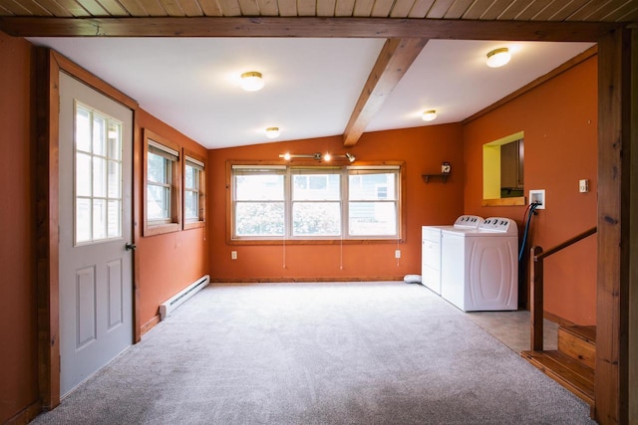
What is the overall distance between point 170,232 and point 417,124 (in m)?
4.00

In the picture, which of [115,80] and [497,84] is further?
[497,84]

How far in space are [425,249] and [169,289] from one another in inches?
143

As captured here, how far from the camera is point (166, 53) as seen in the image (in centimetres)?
217

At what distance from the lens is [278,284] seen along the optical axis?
519cm

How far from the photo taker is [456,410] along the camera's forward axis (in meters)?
1.92

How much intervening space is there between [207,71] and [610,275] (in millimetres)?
2963

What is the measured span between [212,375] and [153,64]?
229cm

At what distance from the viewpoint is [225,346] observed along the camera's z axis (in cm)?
281

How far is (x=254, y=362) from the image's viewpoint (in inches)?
99.1

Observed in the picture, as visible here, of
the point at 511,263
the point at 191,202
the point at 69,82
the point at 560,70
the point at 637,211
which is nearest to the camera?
the point at 637,211

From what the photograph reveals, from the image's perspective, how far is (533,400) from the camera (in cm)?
202

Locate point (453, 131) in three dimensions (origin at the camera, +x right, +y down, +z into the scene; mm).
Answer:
(2238, -1348, 5352)

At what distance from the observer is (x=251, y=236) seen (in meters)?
5.35

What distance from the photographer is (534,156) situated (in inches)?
147

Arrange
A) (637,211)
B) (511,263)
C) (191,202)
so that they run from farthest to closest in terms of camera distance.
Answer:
(191,202) > (511,263) > (637,211)

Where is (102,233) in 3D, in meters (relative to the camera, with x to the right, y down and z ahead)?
(-1.68, 0.16, 2.48)

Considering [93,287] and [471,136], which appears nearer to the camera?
[93,287]

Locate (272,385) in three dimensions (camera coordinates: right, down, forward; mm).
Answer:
(-316, 1182, 2186)

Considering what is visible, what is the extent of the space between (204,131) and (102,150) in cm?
182

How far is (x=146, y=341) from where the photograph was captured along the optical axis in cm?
293

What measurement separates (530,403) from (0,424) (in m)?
2.98

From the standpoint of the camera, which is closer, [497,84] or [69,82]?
[69,82]
